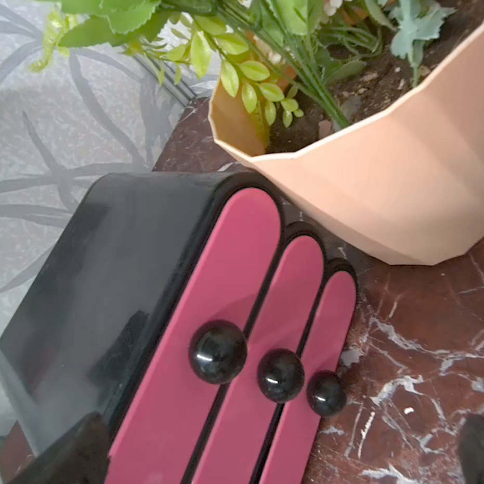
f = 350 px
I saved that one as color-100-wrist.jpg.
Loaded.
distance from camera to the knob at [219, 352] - 17.9 cm
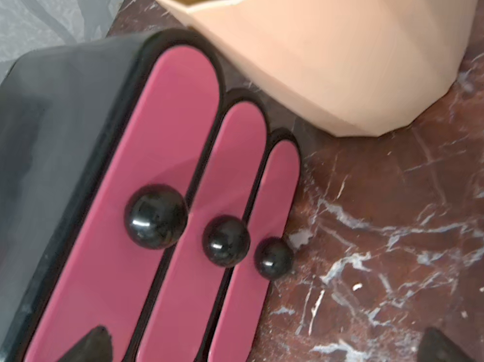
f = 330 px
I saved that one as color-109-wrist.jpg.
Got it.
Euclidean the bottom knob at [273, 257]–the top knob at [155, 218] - 11.1 cm
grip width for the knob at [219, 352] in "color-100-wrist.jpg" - 2.9 cm
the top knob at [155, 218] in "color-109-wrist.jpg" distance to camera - 15.6 cm
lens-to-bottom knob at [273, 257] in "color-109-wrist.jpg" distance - 24.0 cm
